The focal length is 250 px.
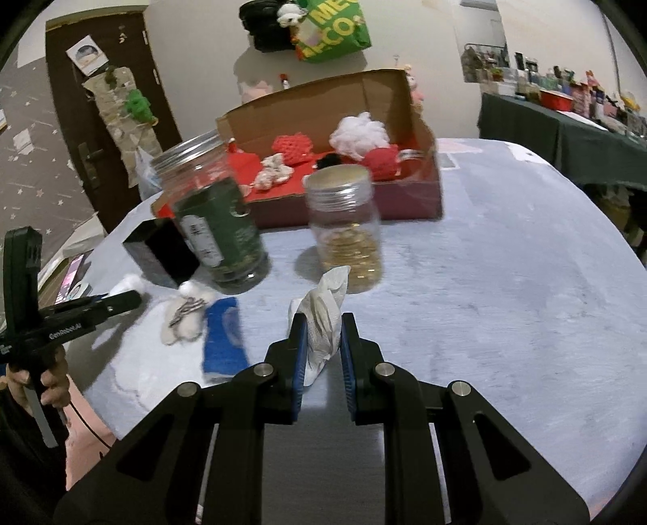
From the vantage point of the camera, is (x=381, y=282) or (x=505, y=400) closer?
(x=505, y=400)

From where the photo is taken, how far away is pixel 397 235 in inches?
8.10

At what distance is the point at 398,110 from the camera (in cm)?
35.8

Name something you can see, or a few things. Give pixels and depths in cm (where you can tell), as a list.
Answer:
- cluttered side table (566, 121)
- blue packet (225, 339): 14.5 cm
- crumpled white tissue (324, 319): 11.6 cm
- white plush toy (184, 315): 16.8 cm

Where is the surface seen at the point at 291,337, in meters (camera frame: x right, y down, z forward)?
(-0.012, 0.032, 0.096)

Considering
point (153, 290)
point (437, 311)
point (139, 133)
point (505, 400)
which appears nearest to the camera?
point (505, 400)

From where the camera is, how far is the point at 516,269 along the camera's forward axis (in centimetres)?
14.1

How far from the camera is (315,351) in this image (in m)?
0.118

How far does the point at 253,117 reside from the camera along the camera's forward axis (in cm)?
42.6

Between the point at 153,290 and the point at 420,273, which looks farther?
the point at 153,290

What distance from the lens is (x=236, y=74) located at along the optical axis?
107.3cm

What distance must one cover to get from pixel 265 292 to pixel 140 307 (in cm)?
16.2

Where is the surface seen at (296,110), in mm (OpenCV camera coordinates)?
(-46, -271, 402)

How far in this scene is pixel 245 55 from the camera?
3.243 feet

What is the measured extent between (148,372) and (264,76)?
1.423 m

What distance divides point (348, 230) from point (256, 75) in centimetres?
139.8

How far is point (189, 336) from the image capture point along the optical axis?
0.161 metres

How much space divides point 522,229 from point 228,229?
0.809ft
